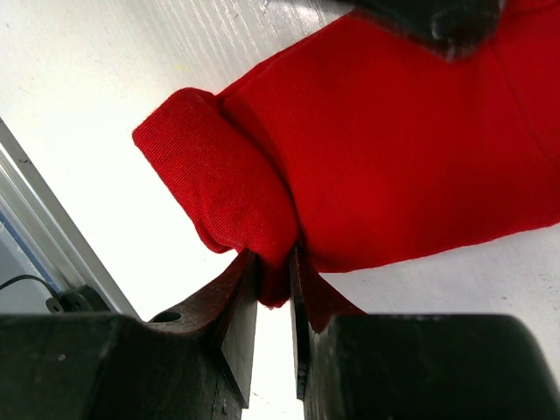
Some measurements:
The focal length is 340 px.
Does the red sock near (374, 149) appear on the left or right relative to the tool tip? Return JSON.
=> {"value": "right"}
Distance of the red sock from the lens (cm)? Return JSON.
=> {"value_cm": 11.3}
